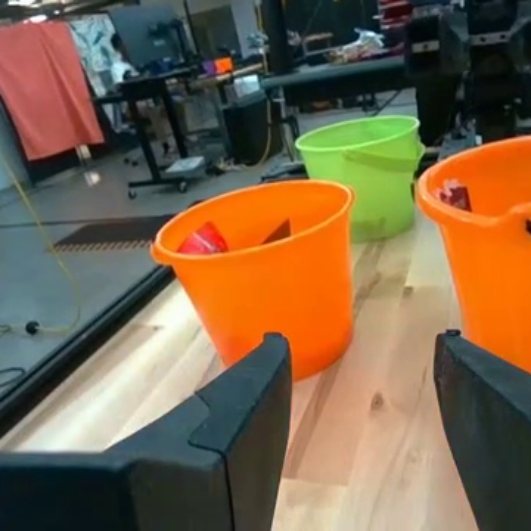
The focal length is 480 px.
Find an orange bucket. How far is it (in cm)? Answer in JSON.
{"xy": [273, 286], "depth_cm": 31.1}
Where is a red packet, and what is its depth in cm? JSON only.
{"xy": [204, 242], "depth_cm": 38.1}
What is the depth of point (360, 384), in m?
0.34
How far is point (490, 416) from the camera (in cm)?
7.8
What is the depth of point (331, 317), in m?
0.35
